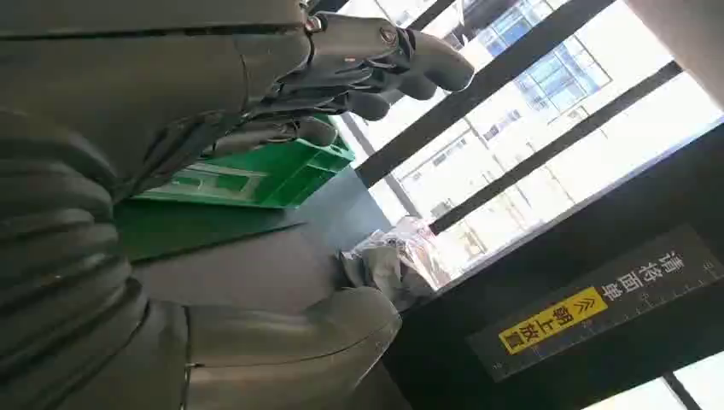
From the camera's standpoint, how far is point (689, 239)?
1.044ft

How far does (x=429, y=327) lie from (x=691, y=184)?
0.281 meters

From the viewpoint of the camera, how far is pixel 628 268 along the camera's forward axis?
0.337 metres

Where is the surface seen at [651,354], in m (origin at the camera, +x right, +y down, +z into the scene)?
(0.265, 0.138, 0.336)

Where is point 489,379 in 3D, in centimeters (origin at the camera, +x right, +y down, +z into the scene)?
(13.1, 18.6, 39.1)

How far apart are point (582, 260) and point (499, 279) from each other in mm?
80

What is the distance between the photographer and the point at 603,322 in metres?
0.348

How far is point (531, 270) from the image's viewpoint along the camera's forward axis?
0.369m

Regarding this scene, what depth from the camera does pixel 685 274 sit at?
1.054ft

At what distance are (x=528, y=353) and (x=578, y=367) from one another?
0.152ft

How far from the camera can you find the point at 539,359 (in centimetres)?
37.1

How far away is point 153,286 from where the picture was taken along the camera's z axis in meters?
0.246

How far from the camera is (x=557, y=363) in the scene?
36.6 centimetres

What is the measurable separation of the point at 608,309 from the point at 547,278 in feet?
0.194

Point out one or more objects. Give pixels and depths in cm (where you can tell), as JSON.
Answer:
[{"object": "yellow label", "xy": [556, 320], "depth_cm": 36.3}, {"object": "crumpled bag", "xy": [394, 260], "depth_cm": 46.0}, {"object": "box", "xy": [257, 171]}]
